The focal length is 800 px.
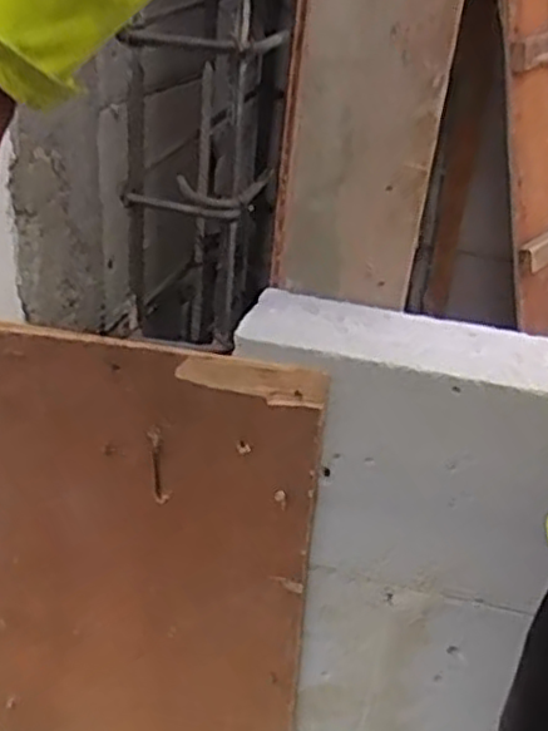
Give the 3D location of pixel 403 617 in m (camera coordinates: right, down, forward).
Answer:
(0.111, 0.216, 0.663)

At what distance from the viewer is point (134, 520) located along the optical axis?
0.670m

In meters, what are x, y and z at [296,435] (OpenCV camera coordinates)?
(0.017, 0.054, 0.597)

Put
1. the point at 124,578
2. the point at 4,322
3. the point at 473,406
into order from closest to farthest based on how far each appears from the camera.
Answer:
the point at 473,406, the point at 4,322, the point at 124,578

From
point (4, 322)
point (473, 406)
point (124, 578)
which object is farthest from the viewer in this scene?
point (124, 578)

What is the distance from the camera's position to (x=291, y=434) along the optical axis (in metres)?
0.598

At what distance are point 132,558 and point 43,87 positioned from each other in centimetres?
43.3

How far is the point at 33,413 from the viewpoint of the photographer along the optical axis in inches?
25.61

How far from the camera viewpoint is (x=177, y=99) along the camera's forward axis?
804mm

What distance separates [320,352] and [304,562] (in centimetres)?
18.9

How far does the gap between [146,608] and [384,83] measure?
0.478 metres

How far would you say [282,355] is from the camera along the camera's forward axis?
1.902ft

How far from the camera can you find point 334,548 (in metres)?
0.642

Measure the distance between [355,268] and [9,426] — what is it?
0.311 metres

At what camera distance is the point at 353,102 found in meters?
0.592

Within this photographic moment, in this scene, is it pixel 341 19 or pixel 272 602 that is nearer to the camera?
pixel 341 19

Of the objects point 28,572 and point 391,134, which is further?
point 28,572

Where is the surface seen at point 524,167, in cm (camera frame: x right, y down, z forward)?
(52.0, -40.4, 170.7)

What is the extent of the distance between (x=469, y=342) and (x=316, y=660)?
12.71 inches

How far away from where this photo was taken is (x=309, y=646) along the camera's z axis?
703mm

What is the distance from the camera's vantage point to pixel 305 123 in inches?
23.83

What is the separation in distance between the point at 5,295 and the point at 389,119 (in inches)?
12.28
